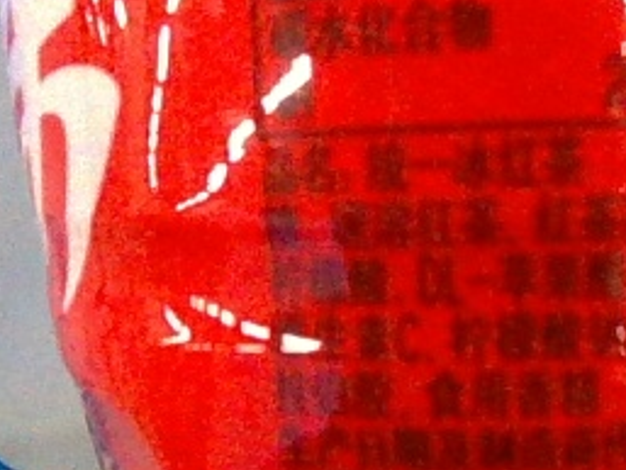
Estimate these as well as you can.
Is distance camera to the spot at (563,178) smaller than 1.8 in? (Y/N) N.
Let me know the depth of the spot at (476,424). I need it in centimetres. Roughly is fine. Depth: 6 cm.
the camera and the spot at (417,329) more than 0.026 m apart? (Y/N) Y.
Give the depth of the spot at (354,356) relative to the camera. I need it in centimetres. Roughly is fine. The camera is 6 cm from the spot at (354,356).
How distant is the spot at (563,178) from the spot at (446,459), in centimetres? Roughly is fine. Best guess: 2 cm.
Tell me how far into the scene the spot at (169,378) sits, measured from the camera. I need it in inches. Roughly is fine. 3 in or so.
